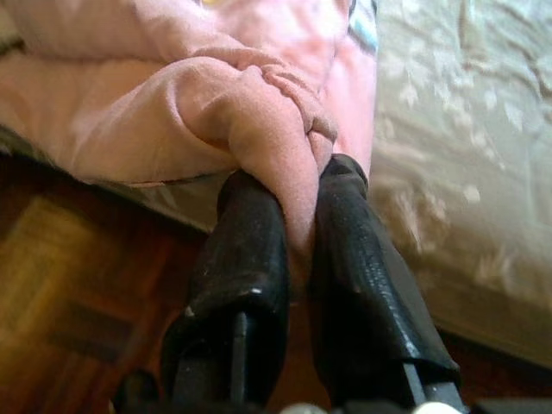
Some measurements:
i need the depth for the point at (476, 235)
41.4 cm.
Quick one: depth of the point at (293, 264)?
6.4 cm.
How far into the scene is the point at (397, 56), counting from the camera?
42.4 cm.
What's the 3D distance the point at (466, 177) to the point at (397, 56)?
17.2 cm.
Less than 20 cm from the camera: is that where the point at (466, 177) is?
No.
